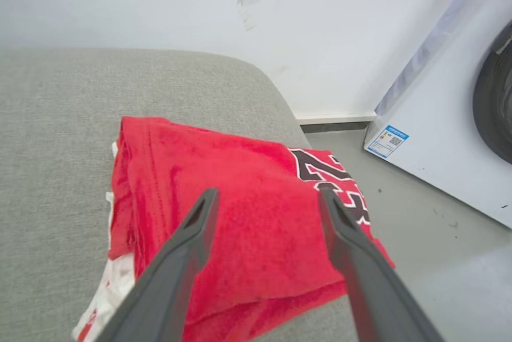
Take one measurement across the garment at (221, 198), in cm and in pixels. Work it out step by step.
Physical size ≈ 16.0 cm
Endpoints: (184, 125), (284, 322)
Size in the image = √((284 - 184)² + (322 - 125)²) = 221 px
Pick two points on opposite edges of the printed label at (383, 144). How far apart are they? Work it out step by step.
Physical size ≈ 9.9 cm
Endpoints: (375, 153), (398, 130)
Size in the image = √((398 - 375)² + (153 - 130)²) = 33 px
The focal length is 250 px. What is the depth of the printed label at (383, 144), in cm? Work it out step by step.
Depth = focal length × physical size / size in the image = 250 × 9.9 / 33 = 75.0 cm
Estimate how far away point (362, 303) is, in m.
0.067
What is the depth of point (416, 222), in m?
0.766
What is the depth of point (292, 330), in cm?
17.4
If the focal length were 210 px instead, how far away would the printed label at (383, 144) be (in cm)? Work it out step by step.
Depth = focal length × physical size / size in the image = 210 × 9.9 / 33 = 63.0 cm
